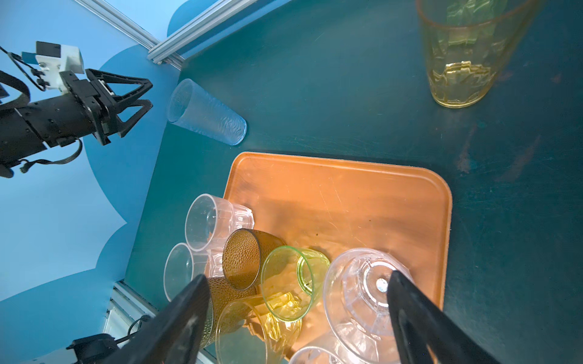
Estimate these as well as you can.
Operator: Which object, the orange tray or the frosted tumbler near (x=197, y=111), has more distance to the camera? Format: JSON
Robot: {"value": "frosted tumbler"}
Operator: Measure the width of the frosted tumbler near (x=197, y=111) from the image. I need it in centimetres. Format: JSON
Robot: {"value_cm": 7.1}
